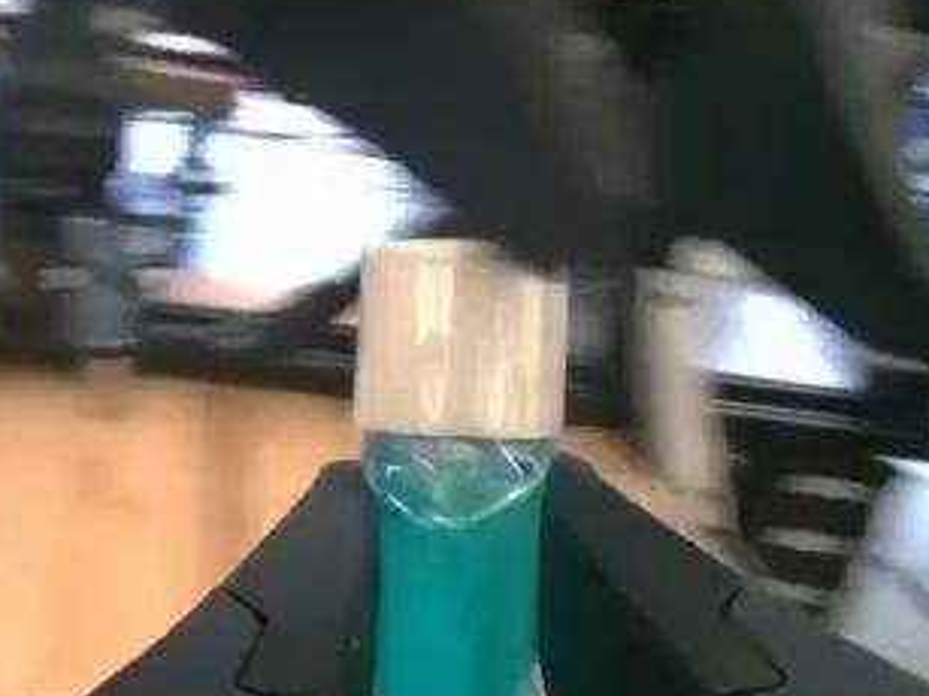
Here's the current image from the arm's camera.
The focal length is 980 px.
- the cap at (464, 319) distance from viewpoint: 9.3 centimetres
